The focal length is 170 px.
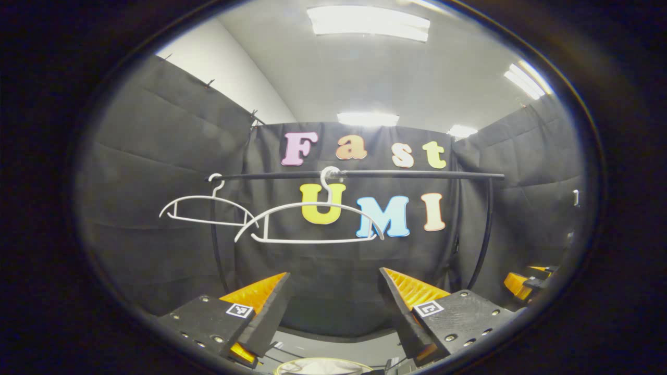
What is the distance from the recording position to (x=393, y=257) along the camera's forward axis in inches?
40.15

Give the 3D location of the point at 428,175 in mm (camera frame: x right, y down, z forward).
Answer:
(245, -42, 380)

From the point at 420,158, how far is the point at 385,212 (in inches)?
24.89

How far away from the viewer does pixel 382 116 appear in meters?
3.022

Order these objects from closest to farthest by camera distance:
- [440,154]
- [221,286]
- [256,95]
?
[221,286]
[440,154]
[256,95]

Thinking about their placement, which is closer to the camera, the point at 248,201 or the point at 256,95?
the point at 248,201

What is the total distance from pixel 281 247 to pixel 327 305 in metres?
0.611

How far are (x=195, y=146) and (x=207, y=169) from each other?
0.219m

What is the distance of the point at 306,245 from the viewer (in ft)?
3.577

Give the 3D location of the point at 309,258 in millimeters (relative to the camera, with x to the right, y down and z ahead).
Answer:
(-170, 543, 1062)

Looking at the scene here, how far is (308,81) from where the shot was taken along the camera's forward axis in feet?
7.776

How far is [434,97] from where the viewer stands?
209.4 cm

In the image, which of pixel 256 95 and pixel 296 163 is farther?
pixel 256 95

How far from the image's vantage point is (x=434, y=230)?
1058 mm

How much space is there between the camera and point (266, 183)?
123.1 cm

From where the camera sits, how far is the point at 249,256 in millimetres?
1066

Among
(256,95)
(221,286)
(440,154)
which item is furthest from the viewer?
(256,95)

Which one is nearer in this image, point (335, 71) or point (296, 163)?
point (296, 163)

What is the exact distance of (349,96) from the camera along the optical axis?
2687mm

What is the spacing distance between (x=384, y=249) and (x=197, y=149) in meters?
1.526

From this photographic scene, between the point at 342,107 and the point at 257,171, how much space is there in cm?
264.3

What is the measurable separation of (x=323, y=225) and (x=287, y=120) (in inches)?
107.48

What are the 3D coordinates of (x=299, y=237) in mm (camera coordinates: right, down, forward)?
(-244, 385, 1121)
